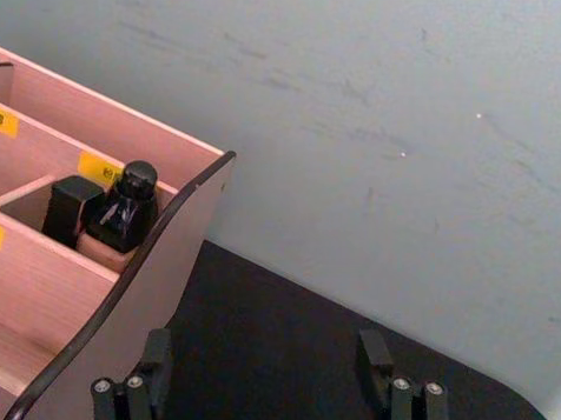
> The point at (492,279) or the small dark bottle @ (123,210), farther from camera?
The point at (492,279).
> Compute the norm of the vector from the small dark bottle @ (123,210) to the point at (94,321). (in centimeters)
5.5 cm.
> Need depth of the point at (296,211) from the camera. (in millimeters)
431 mm.
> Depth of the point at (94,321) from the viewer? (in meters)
0.179 m.
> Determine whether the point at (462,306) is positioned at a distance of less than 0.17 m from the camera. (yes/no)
No.
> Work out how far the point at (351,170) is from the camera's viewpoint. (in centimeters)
40.6 cm.
